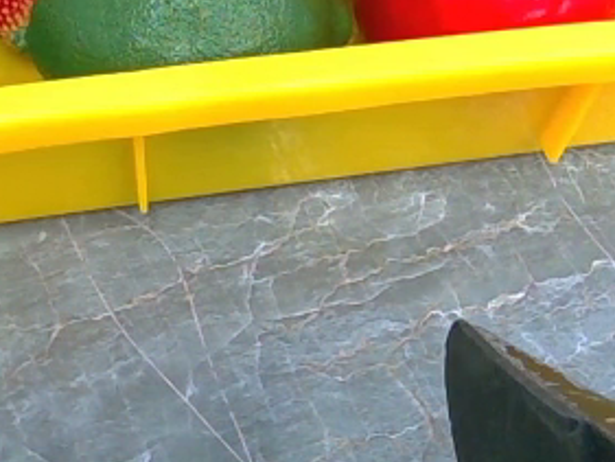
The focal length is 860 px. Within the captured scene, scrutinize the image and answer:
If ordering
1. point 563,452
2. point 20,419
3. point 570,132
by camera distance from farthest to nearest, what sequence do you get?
point 570,132, point 20,419, point 563,452

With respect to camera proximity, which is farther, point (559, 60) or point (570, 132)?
point (570, 132)

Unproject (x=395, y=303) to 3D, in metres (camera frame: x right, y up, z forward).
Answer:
(0.024, -0.021, 0.247)

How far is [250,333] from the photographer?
23.6 centimetres

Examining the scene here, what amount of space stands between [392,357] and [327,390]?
0.069 ft

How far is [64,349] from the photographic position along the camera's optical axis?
8.92 inches

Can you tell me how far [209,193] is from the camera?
0.850 feet

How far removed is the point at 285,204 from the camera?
10.27 inches

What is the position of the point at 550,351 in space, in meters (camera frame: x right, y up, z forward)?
(0.066, -0.033, 0.245)

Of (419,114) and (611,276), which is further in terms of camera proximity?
(611,276)

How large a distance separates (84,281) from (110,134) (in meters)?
0.054

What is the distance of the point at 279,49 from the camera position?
226 millimetres

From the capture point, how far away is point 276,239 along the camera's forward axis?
0.254 meters

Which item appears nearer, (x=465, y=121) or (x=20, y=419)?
(x=20, y=419)

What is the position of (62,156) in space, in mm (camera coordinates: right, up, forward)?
(-64, 19, 218)

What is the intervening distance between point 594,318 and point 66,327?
0.487ft

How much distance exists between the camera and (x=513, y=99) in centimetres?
24.3

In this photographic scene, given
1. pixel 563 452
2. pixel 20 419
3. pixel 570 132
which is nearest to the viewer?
pixel 563 452

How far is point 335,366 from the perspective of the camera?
23.4 centimetres

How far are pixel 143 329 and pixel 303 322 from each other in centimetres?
4.4

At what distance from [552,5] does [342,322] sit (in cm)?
10.2

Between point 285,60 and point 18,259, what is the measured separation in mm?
97

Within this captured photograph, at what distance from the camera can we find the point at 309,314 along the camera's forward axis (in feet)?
0.794
